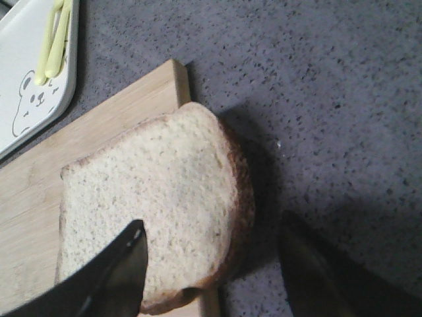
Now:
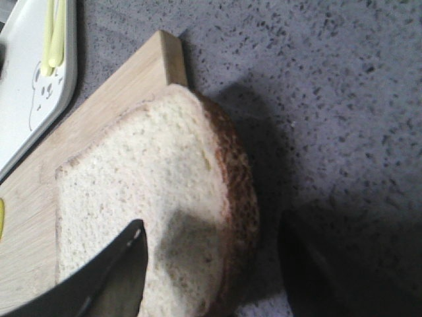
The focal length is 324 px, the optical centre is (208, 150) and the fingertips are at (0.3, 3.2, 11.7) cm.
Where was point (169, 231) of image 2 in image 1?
[183, 215]
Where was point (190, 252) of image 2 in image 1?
[202, 229]
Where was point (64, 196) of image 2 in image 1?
[71, 191]
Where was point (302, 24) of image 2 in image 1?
[290, 69]
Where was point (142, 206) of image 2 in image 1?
[157, 196]
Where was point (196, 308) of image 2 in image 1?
[206, 270]
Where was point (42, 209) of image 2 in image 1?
[31, 208]
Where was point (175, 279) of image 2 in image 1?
[187, 251]
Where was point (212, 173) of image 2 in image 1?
[224, 170]
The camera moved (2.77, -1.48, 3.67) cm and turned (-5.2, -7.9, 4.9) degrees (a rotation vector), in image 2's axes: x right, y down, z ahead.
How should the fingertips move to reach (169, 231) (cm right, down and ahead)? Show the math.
Match in image 1: (183, 215)
Lens distortion: small
With the camera's turn undone = (183, 215) rotated by (5.2, 7.9, -4.9) degrees = (232, 185)
Parallax in x = 232 - 169 = 63 px
Pixels from centre = 232 - 208 = 24 px
Depth = (focal length * move right - pixels from centre * move ahead) / parallax = (324 * 2.77 - 24 * 3.67) / 63 = (897.48 - 88.08) / 63 = 809.4 / 63 = 12.8 cm
Right of the camera = (x - centre x) * depth / focal length = (169 - 208) * 12.8 / 324 = -1.5 cm
Down from the camera = (y - centre y) * depth / focal length = (231 - 150) * 12.8 / 324 = 3.2 cm
From the fingertips = (right, down, depth) - fingertips = (-1.5, 3.2, 12.8) - (0.3, 3.2, 11.7) = (-1.8, 0.0, 1.1) cm
Between the fingers? maybe
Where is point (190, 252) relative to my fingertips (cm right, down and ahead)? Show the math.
Match in image 1: (202, 229)
Lens distortion: small
With the camera's turn undone = (202, 229) rotated by (5.2, 7.9, -4.9) degrees = (252, 197)
Parallax in x = 252 - 190 = 62 px
Pixels from centre = 252 - 208 = 44 px
Depth = (focal length * move right - pixels from centre * move ahead) / parallax = (324 * 2.77 - 44 * 3.67) / 62 = (897.48 - 161.48) / 62 = 736 / 62 = 11.9 cm
Right of the camera = (x - centre x) * depth / focal length = (190 - 208) * 11.9 / 324 = -0.7 cm
Down from the camera = (y - centre y) * depth / focal length = (252 - 150) * 11.9 / 324 = 3.7 cm
From the fingertips = (right, down, depth) - fingertips = (-0.7, 3.7, 11.9) - (0.3, 3.2, 11.7) = (-1.0, 0.5, 0.2) cm
Between the fingers? yes
